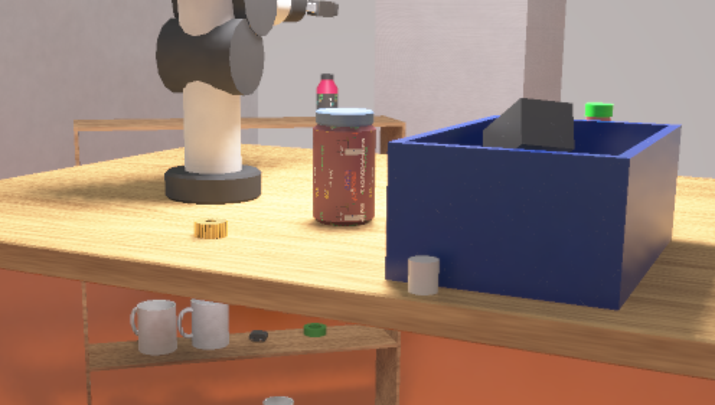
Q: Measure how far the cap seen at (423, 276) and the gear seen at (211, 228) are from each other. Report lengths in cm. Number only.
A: 28.7
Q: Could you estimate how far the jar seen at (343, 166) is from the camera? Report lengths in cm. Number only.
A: 104.1
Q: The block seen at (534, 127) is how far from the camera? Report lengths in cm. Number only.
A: 87.2
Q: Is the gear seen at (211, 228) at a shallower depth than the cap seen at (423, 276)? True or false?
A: False.
